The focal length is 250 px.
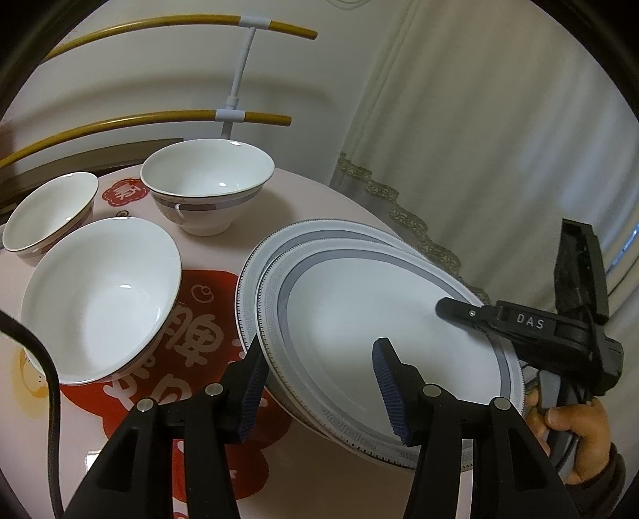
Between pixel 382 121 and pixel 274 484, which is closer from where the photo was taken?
pixel 274 484

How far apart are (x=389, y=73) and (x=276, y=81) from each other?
24.98 inches

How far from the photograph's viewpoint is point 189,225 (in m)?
0.208

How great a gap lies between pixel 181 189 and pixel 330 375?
25.5cm

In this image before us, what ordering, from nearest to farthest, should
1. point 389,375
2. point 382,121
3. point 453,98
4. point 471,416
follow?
point 471,416 → point 389,375 → point 453,98 → point 382,121

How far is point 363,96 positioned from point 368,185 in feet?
2.152

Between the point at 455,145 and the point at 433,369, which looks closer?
the point at 433,369

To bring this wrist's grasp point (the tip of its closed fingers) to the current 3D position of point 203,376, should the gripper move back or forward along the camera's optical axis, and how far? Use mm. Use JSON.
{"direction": "forward", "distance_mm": 24}

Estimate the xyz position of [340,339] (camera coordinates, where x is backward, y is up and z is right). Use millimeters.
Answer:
(-163, -38, 9)

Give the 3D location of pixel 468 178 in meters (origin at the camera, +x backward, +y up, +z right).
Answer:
(-0.812, 0.404, 0.554)

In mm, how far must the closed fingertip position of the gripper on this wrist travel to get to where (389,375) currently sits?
47

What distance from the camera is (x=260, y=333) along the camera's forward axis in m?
0.124

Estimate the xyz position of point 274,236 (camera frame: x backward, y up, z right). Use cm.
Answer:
(-18.6, 3.4, -4.0)

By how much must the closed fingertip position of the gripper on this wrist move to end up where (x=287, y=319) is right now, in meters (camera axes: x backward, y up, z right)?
(-0.019, 0.012, -0.023)

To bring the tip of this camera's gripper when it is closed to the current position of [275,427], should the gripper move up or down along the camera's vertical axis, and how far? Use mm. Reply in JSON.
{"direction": "down", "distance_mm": 64}

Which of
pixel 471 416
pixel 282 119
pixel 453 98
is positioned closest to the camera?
pixel 471 416

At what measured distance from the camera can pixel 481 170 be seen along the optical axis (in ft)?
2.483

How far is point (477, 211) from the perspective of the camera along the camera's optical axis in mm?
809

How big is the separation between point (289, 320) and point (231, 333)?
64 millimetres

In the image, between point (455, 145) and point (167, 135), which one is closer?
point (455, 145)

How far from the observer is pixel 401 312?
0.197 meters

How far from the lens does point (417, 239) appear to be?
42.57 inches

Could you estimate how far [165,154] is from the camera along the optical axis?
0.665 ft

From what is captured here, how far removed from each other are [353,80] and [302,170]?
74.8 centimetres

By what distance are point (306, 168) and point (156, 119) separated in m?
1.106

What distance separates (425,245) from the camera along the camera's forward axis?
41.22 inches

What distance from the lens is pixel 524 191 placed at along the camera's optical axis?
24.76 inches
